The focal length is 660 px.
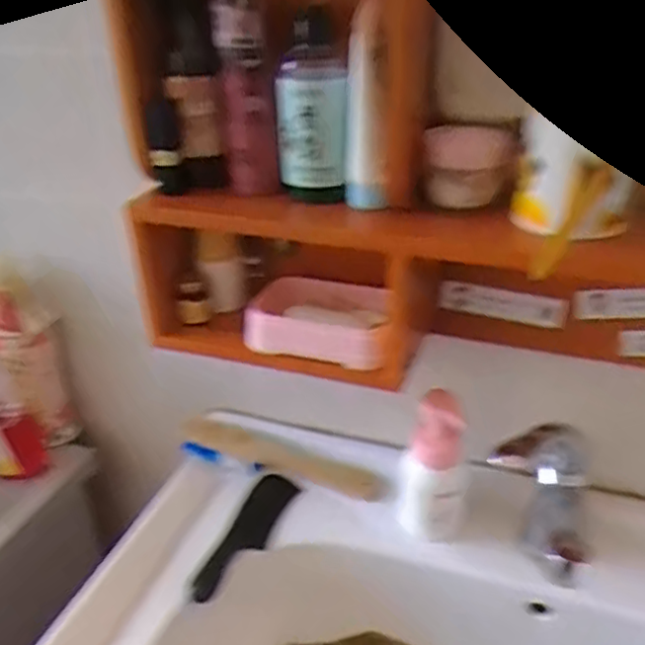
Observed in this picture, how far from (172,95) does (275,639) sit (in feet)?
1.698

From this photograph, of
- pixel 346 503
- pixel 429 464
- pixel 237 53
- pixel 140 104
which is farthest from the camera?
pixel 346 503

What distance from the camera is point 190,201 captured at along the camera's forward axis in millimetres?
579

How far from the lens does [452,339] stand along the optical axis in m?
0.611

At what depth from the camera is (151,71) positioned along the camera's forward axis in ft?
1.855

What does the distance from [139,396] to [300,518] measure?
35.1 cm

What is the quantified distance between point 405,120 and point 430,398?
0.868 feet

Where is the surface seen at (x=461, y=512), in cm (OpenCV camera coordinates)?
(14.1, 19.2, 65.7)

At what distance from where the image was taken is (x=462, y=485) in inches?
25.70

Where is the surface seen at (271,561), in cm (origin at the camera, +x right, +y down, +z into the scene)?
(-5.1, 23.8, 65.1)

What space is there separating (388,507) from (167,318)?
0.308 m

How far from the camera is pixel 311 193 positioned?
57.4 centimetres

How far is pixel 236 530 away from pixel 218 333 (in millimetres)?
210

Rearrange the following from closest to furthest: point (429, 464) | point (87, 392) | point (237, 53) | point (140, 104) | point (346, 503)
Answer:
point (237, 53) < point (140, 104) < point (429, 464) < point (346, 503) < point (87, 392)

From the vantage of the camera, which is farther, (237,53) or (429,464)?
(429,464)

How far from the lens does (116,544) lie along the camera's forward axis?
0.658 metres

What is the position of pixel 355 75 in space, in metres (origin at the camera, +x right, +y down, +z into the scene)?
(0.024, -0.184, 0.492)

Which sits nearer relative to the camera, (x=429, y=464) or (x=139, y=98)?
(x=139, y=98)

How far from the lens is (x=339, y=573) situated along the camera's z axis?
0.658 m

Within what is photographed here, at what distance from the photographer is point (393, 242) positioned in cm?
49.7

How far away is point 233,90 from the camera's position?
21.65 inches

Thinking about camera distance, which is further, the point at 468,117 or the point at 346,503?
the point at 346,503

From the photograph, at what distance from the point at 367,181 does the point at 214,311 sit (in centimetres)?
22.2
